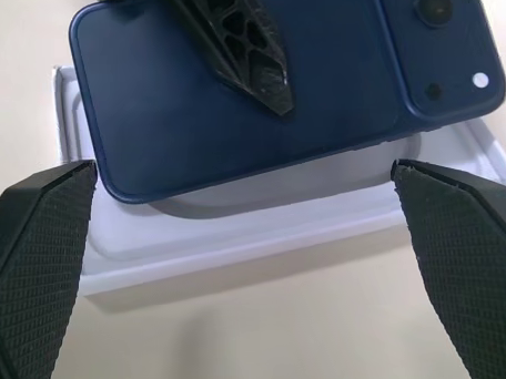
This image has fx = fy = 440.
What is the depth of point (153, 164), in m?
0.149
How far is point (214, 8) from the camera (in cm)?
14.4
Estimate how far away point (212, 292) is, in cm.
15.2
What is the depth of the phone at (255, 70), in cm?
16.0
